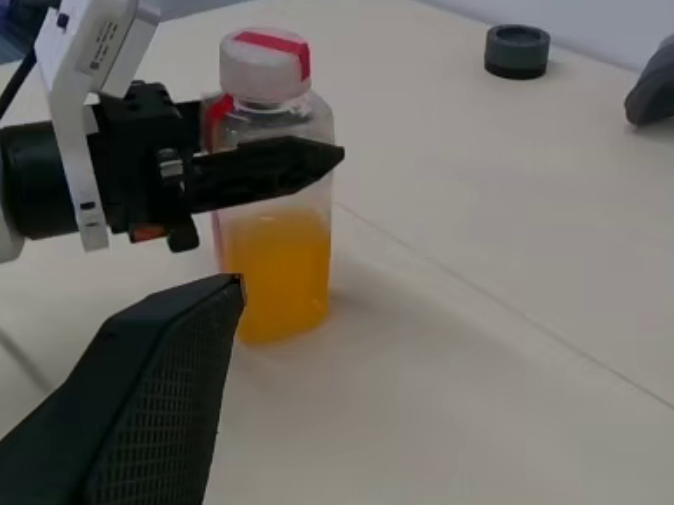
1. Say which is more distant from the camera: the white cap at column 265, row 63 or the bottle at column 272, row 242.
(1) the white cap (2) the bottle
(2)
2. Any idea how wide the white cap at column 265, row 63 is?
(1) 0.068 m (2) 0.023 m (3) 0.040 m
(3)
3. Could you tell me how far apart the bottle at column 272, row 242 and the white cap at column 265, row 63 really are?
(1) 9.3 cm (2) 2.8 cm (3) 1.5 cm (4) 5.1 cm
(1)
